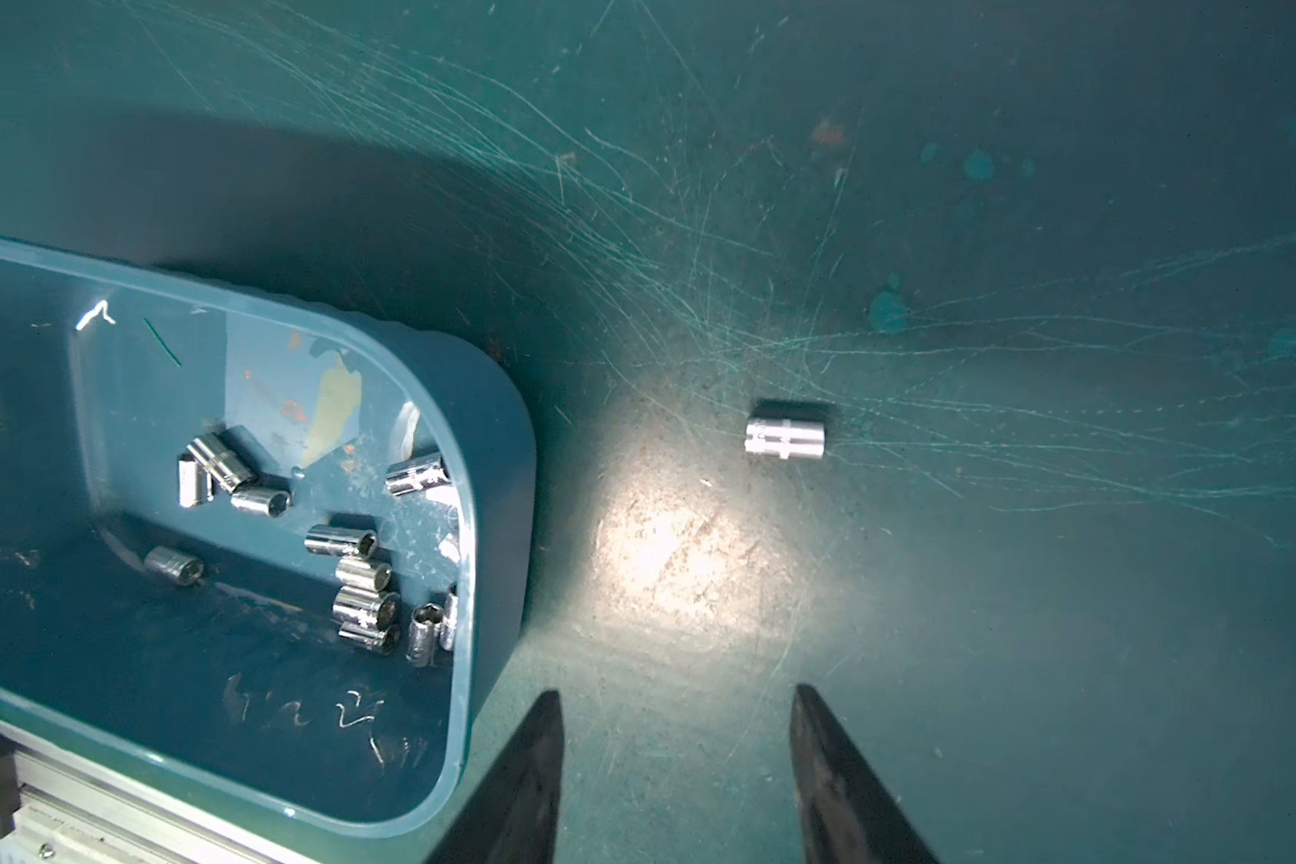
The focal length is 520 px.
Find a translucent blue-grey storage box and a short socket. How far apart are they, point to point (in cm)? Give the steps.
Translucent blue-grey storage box: pixel (91, 360), depth ≈ 23.3 cm
Short socket: pixel (257, 500), depth ≈ 22.4 cm
Difference across the image ≈ 9.9 cm
Depth difference = 23.3 - 22.4 = 0.9 cm
Straight-line distance = sqrt(difference across the image^2 + depth difference^2) = sqrt(9.9^2 + 0.9^2) = 9.9 cm
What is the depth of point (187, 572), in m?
0.239
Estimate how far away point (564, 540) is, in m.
0.209
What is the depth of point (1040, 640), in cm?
18.1
